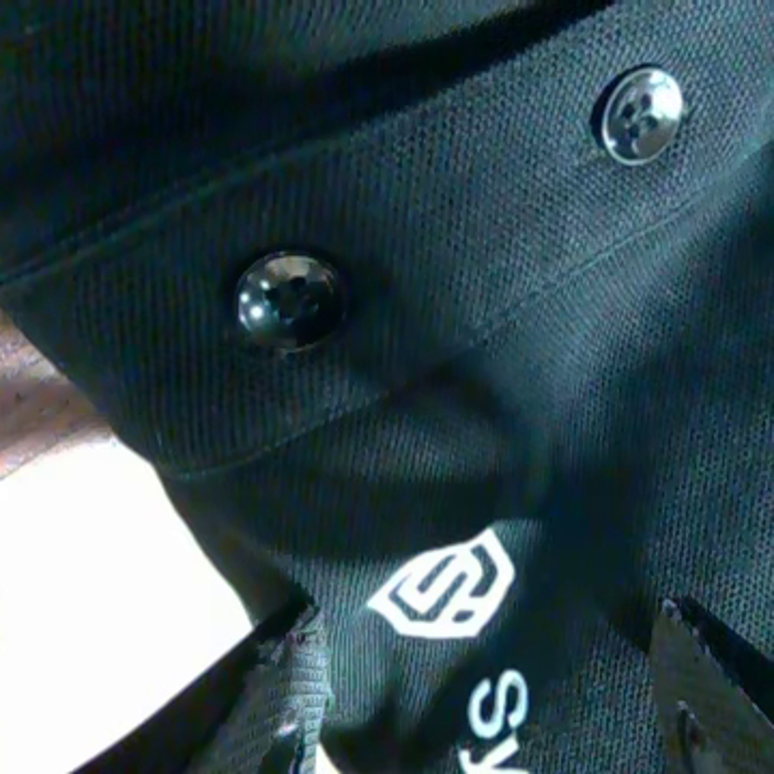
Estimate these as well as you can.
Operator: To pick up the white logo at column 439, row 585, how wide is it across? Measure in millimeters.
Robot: Probably around 19 millimeters.
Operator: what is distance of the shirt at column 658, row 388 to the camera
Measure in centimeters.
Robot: About 10.3 centimeters from the camera.
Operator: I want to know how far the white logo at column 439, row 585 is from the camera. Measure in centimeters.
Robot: That's 9.7 centimeters.
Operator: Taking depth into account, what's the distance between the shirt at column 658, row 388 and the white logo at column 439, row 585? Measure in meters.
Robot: Just about 0.042 meters.
